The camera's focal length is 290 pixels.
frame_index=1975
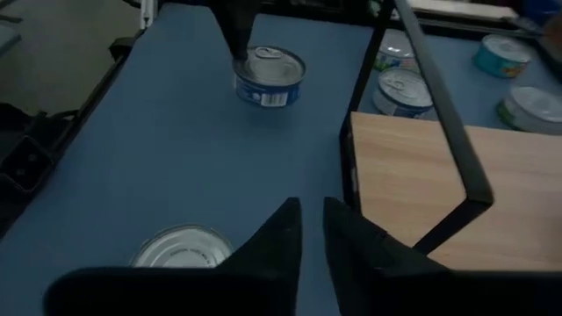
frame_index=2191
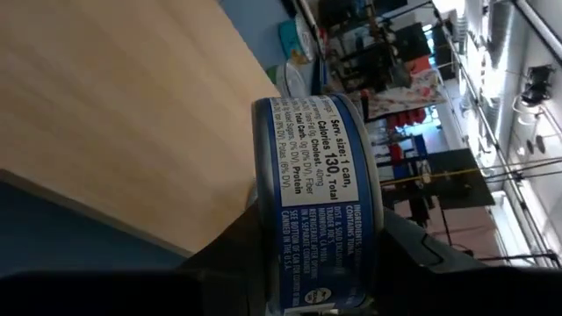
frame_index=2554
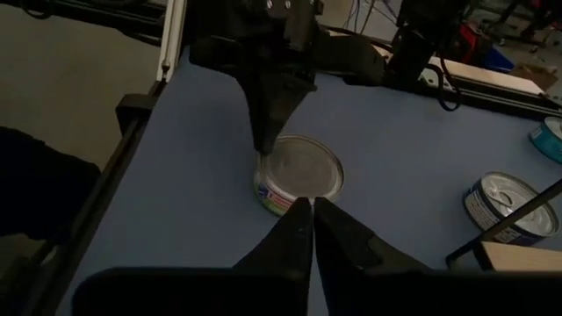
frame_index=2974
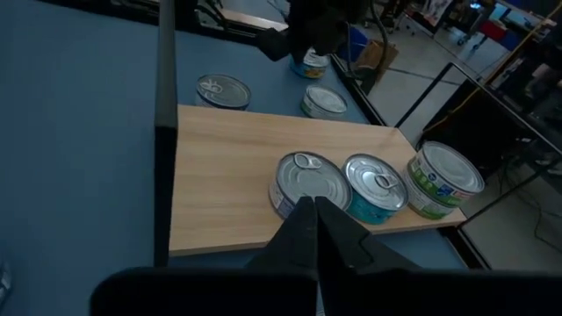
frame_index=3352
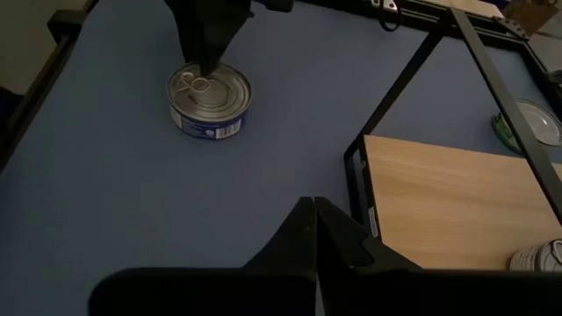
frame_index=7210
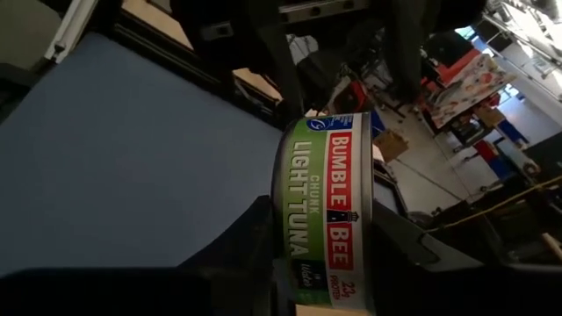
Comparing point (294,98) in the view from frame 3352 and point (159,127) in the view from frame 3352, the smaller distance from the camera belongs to point (159,127) in the view from frame 3352.
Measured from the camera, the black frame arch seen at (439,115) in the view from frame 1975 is 134 mm away.
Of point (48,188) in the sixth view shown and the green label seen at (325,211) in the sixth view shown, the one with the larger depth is point (48,188) in the sixth view shown.
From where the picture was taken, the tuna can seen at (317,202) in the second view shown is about 80 mm away.
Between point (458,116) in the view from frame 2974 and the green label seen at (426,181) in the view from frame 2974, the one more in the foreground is the green label seen at (426,181) in the view from frame 2974.
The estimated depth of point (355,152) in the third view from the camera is 349 mm.
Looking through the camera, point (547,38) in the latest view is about 4192 mm away.
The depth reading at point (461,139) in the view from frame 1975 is 125 mm.
